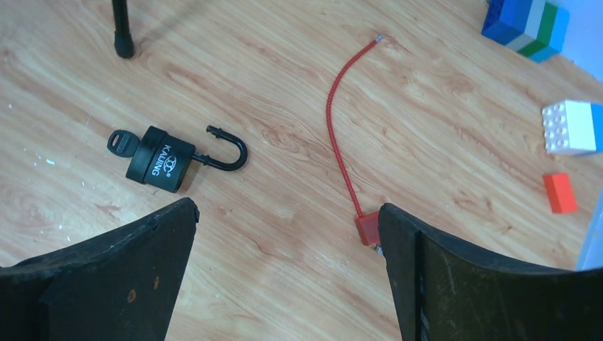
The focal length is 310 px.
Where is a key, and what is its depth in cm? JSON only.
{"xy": [124, 141], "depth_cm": 30.0}
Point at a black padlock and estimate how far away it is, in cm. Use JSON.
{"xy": [162, 154], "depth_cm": 29.6}
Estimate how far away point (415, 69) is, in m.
0.40
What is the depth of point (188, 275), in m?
0.31
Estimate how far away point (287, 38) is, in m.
0.37
